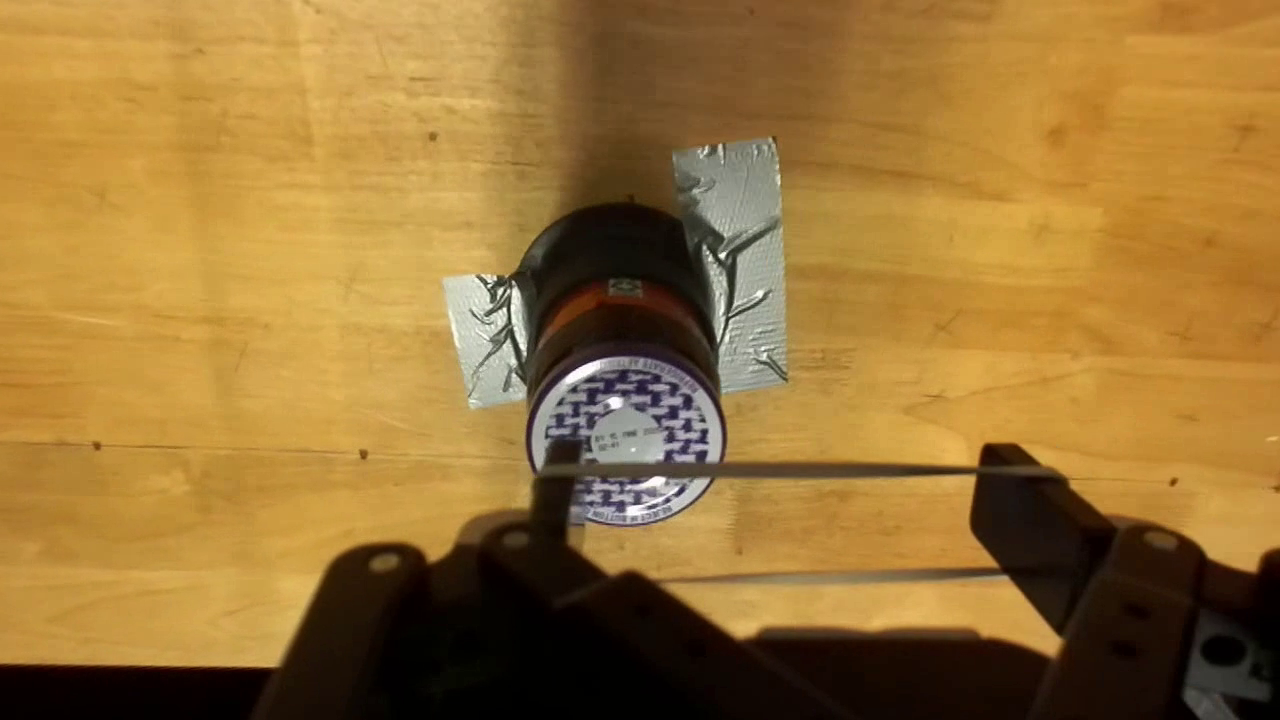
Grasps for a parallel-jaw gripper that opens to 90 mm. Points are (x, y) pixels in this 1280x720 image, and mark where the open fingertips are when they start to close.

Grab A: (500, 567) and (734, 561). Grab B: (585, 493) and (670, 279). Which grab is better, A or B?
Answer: B

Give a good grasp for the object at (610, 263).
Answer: [[558, 478], [753, 336]]

